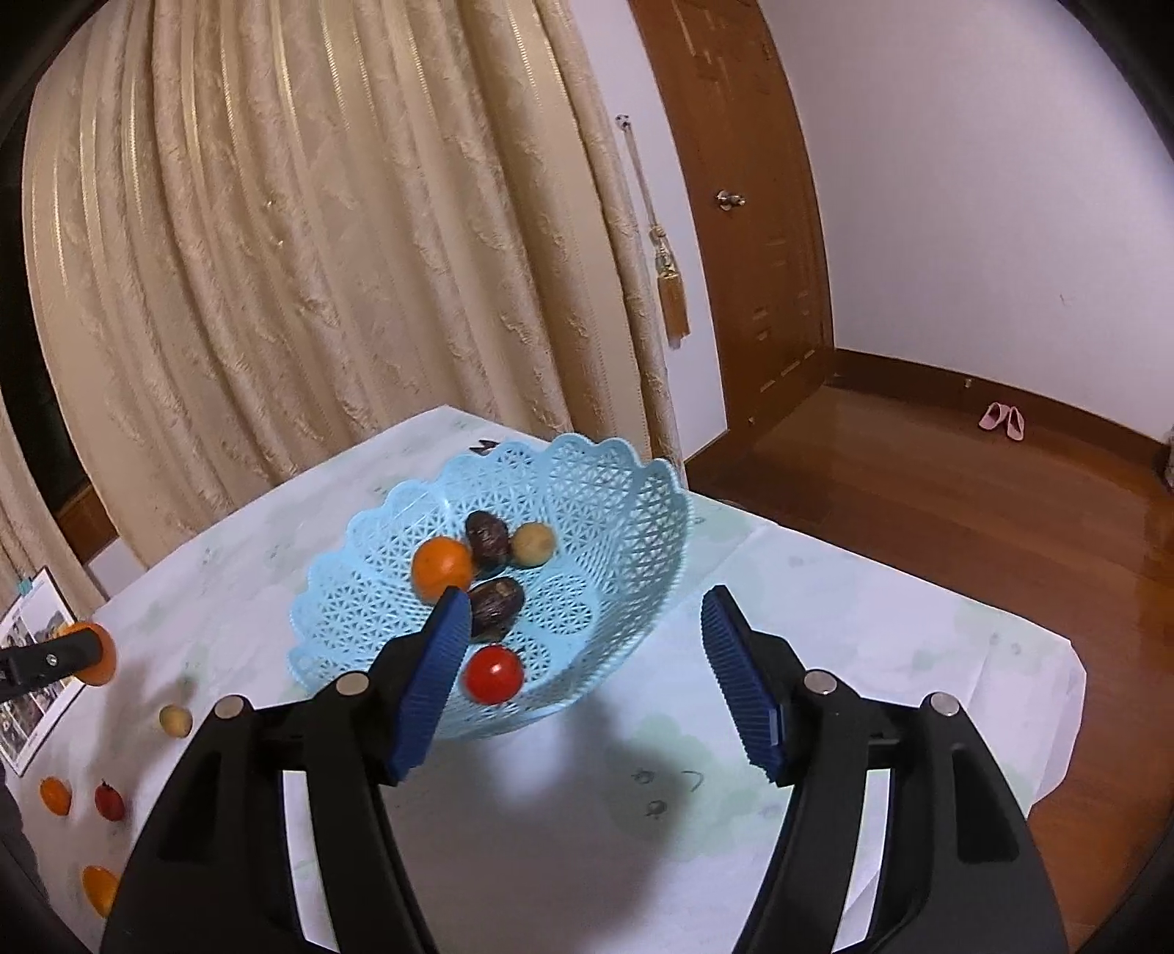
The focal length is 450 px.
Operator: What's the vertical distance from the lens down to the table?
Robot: 17.3 centimeters
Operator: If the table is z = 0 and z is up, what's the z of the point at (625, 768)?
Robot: 0.0 centimeters
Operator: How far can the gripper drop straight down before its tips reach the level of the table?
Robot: 7.7 centimeters
